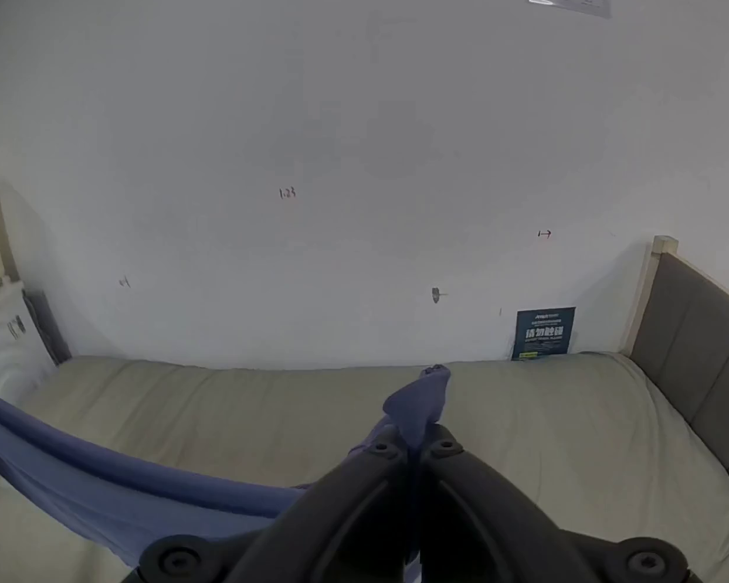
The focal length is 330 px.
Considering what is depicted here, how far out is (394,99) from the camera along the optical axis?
637 millimetres

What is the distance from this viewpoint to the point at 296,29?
584mm

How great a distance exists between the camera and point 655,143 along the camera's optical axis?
55.8 centimetres

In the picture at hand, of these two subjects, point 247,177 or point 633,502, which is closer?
point 633,502

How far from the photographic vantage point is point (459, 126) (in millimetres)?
643

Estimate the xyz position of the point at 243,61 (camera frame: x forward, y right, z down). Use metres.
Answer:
(0.628, -0.303, -0.526)

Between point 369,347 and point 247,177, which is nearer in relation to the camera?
point 247,177

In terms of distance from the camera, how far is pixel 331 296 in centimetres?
87.0

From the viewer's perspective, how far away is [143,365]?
0.985 metres

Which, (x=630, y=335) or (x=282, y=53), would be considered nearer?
(x=282, y=53)

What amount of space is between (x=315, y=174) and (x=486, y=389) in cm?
65.4

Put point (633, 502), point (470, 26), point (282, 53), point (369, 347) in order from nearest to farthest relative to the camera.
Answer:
1. point (633, 502)
2. point (470, 26)
3. point (282, 53)
4. point (369, 347)

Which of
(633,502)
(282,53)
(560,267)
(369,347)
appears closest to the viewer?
(633,502)

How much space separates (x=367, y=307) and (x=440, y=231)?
273mm

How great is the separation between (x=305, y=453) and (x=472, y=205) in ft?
2.164

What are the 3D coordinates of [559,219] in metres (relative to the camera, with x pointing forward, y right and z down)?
(0.697, 0.468, -0.177)

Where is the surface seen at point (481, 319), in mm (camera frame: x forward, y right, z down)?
(845, 311, 74)

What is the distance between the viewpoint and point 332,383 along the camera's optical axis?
850 mm

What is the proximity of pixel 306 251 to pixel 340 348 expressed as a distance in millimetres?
298

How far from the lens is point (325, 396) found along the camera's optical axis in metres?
0.802

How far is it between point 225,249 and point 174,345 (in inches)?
17.79

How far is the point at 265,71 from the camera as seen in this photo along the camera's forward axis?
2.083ft

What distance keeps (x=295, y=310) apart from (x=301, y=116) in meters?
0.496
